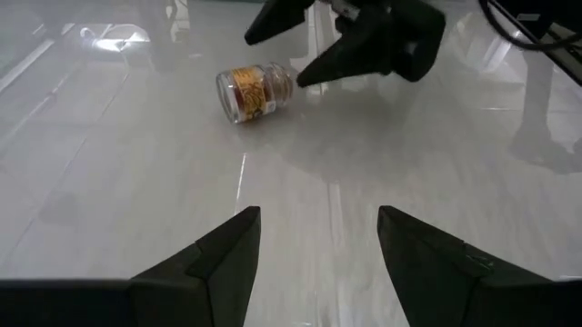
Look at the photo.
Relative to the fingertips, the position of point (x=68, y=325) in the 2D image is lower.
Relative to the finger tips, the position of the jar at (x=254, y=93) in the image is higher.
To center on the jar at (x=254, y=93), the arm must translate left.
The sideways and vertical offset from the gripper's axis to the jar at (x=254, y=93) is 4.1 cm left and 3.1 cm up.
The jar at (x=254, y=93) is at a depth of 23.0 cm.
